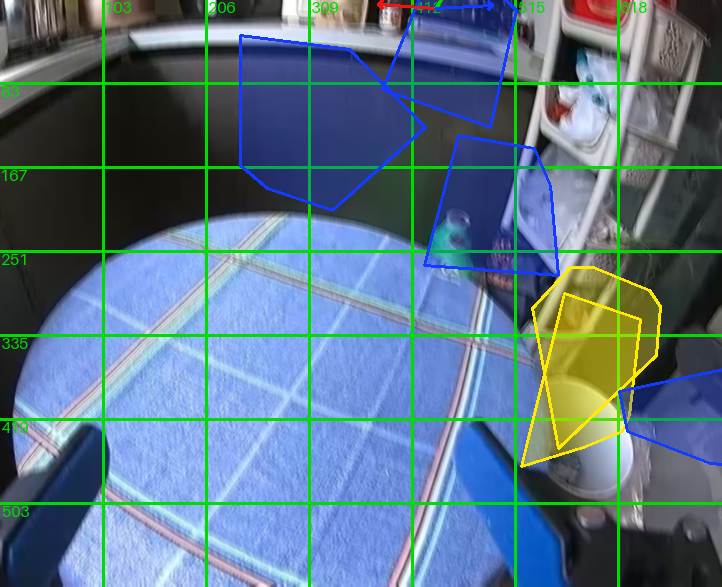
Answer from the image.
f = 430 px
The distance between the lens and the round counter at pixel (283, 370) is 415 mm.
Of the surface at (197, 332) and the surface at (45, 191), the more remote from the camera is the surface at (45, 191).
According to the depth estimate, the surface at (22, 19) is 688 mm from the camera.
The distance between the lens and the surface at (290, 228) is 614 mm.
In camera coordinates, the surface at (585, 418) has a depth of 604 mm.
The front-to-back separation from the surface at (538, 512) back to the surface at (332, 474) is 260 mm.
